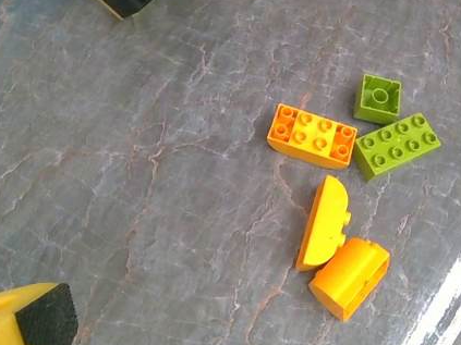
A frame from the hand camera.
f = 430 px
Question: If someone said the camera shows the green eight-stud brick @ 399,146 on the gripper's right, would you agree or disagree?
Answer: agree

Question: Rotating the picture 90 degrees counterclockwise, which would sit farther right, the orange rounded block @ 350,276 or the green eight-stud brick @ 399,146?
Answer: the orange rounded block

Question: With the least rotation, the arm should get the orange six-stud brick @ 312,134 off the edge of the image. Should the camera yaw left or right?
Answer: left

Question: If the robot finishes with the orange six-stud brick @ 312,134 and moves on to the green eight-stud brick @ 399,146, is its sideways motion in the image to the left or right?
Answer: right

Question: Pulling the orange rounded block @ 350,276 to centre it in the picture: is the trailing edge its right or left side?
Answer: right

